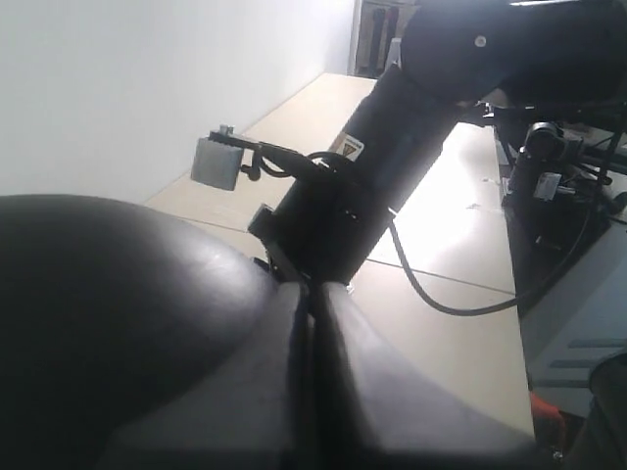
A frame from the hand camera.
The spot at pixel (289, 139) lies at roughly 102cm from the camera.
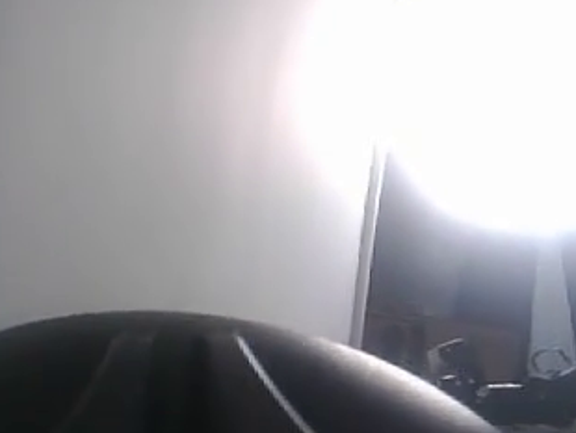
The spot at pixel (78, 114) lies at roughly 71cm from the camera.
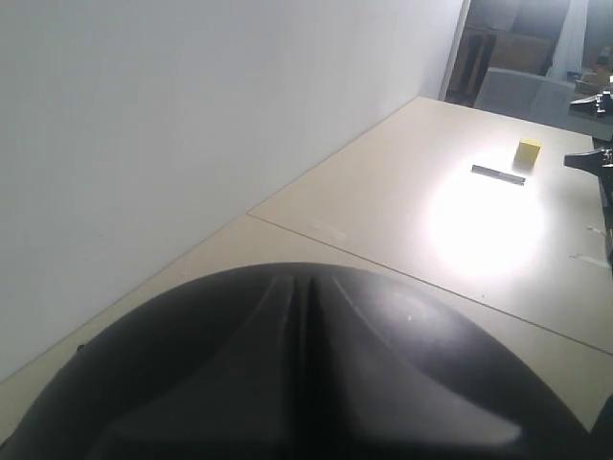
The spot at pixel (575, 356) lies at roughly 53cm from the camera.
